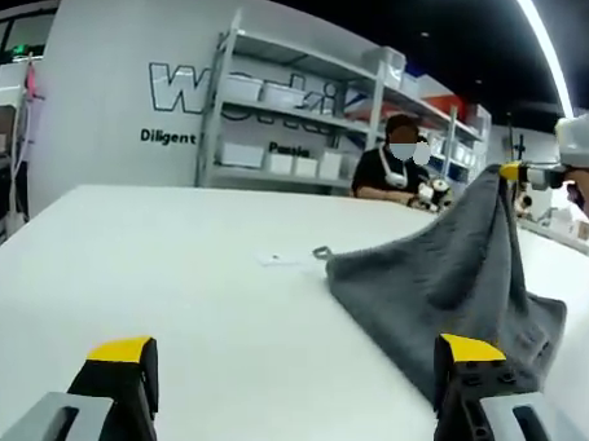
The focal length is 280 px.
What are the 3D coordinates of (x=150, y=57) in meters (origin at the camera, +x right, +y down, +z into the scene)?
(-1.301, -1.481, 1.922)

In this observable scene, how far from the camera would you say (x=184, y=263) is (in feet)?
1.193

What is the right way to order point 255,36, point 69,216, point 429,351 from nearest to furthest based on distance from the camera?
point 429,351 < point 69,216 < point 255,36

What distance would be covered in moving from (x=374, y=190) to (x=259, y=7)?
7.684ft

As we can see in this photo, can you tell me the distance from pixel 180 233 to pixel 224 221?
0.411ft

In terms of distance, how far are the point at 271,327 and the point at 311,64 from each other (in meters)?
2.697

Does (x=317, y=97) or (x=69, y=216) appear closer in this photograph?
(x=69, y=216)

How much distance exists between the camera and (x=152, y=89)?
203.9 centimetres

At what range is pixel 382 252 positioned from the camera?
0.360 metres

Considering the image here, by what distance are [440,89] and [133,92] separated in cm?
461.2

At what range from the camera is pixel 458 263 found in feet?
1.012

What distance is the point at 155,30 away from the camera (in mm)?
1841

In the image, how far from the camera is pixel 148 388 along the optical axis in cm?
7.8

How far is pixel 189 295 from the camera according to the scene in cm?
28.8

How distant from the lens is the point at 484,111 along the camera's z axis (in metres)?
4.018

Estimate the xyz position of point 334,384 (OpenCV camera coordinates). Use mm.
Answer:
(33, 134, 194)

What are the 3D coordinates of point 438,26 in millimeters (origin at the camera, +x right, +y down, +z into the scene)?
(1676, -2266, 2281)

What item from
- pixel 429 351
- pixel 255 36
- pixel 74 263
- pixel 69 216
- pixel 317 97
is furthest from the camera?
pixel 317 97

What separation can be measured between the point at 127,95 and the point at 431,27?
3.334 m

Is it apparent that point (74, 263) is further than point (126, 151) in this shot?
No

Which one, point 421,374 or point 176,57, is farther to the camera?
point 176,57

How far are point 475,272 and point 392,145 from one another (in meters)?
1.452

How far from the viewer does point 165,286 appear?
29.4cm
